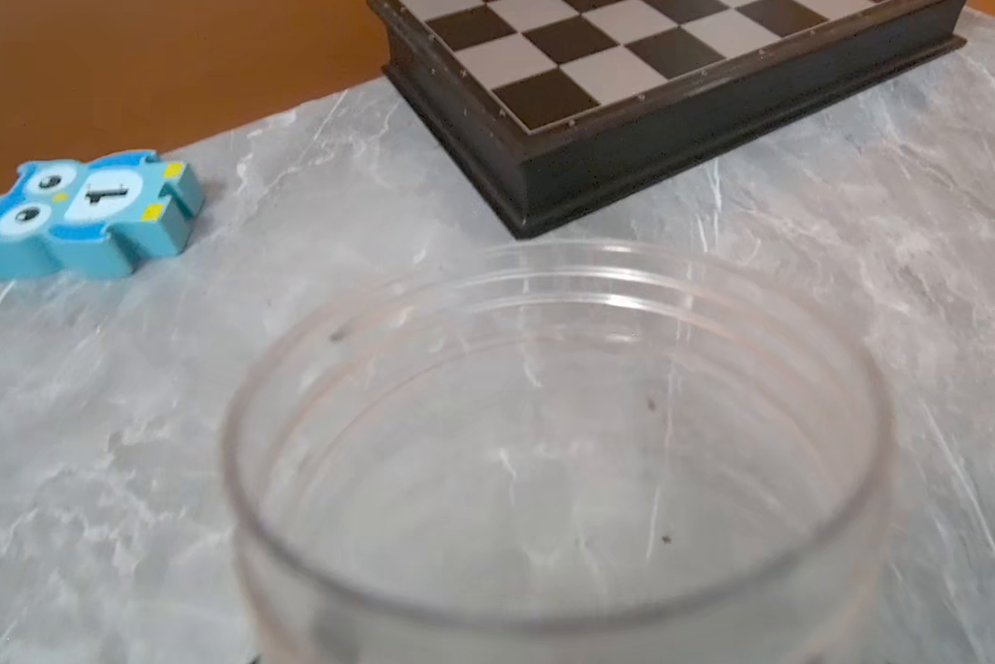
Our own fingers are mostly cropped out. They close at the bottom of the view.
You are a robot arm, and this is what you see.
The small blue owl toy closer than 51 cm to the fingertips?
a) Yes
b) No
Answer: a
In the gripper's own coordinates, how far up or down is the chessboard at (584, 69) from its approach axis?
a) 4.5 cm down
b) 4.5 cm up
Answer: b
how far do the fingers have to go forward to get to the chessboard
a) 12.7 cm
b) 22.4 cm
Answer: b
How far left or right of the fingertips is the chessboard?
Answer: 0.4 cm right
